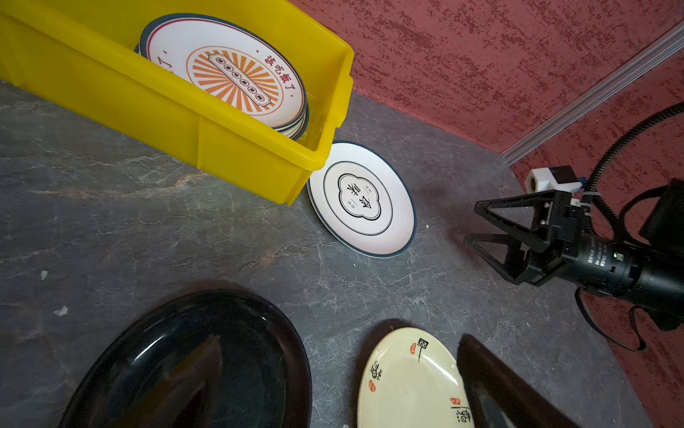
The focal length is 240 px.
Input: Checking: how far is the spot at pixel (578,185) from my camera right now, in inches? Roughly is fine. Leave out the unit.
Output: 12
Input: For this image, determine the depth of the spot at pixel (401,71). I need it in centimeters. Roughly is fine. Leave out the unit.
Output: 51
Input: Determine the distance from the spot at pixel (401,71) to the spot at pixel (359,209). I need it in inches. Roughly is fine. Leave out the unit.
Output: 13
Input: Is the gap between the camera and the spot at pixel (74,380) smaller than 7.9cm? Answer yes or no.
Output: No.
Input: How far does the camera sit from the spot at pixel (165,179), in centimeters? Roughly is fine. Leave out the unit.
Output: 24
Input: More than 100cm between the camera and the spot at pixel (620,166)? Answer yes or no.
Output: No.
